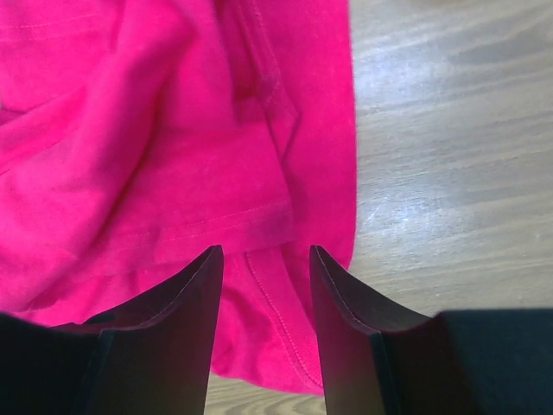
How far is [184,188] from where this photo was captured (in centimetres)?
19.7

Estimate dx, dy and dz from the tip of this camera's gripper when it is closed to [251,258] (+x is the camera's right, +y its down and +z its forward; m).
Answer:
(-0.010, 0.010, 0.051)

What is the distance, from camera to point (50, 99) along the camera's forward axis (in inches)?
7.44

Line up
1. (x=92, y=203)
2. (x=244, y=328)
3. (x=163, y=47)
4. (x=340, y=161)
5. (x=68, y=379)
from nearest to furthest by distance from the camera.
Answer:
(x=68, y=379)
(x=163, y=47)
(x=92, y=203)
(x=340, y=161)
(x=244, y=328)

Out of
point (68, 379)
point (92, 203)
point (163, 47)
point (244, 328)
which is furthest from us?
point (244, 328)

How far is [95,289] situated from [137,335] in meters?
0.184

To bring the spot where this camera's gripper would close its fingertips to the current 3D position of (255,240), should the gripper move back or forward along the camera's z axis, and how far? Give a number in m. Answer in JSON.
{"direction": "forward", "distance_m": 0.049}

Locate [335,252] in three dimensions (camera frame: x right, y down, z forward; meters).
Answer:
(0.034, 0.026, 0.203)

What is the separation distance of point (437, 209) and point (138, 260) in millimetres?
180

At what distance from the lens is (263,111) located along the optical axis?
18.2 centimetres

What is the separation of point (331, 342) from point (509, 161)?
0.508 feet

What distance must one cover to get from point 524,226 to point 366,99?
116mm

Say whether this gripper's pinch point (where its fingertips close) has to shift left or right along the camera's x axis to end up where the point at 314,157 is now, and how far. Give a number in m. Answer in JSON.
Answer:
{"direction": "right", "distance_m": 0.026}

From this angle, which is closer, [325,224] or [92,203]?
[92,203]

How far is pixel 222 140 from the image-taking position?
0.607 ft

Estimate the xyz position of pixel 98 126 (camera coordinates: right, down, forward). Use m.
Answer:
(-0.075, -0.034, 0.140)

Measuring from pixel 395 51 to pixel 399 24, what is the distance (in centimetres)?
1.2

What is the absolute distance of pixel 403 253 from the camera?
202 mm

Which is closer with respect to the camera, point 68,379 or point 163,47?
point 68,379

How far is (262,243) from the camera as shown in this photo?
0.648 feet

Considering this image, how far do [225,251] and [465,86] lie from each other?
6.15 inches

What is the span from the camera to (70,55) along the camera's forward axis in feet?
0.602

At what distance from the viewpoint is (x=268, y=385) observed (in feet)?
0.716

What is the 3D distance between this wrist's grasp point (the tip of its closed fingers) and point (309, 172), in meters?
0.063

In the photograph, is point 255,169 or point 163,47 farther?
point 255,169

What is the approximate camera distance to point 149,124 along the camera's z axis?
0.527ft

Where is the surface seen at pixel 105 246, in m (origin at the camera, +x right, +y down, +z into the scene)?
(-0.102, 0.022, 0.199)
